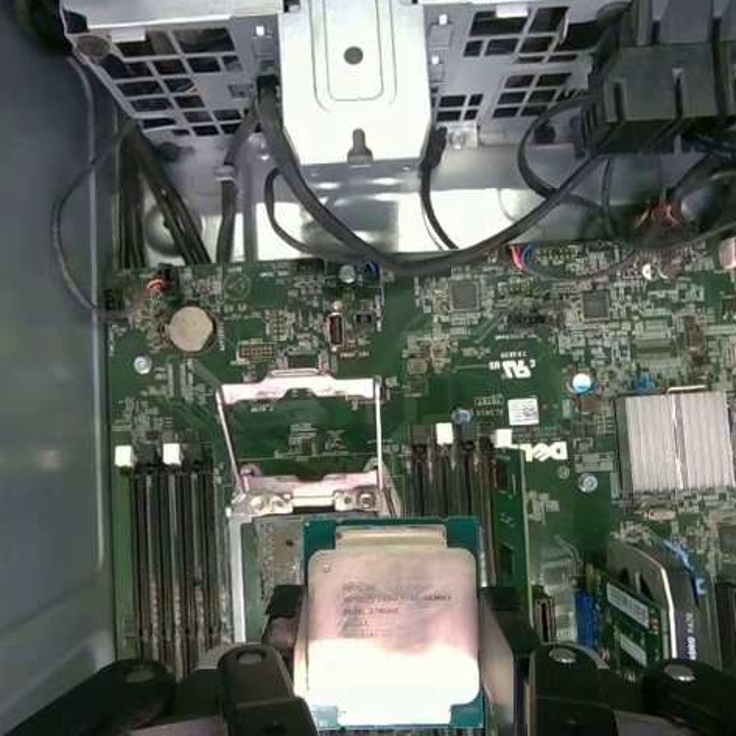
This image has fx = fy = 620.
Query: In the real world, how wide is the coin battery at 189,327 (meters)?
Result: ~0.022m
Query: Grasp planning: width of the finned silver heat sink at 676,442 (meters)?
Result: ~0.046m
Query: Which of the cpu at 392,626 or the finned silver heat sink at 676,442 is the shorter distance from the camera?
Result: the cpu
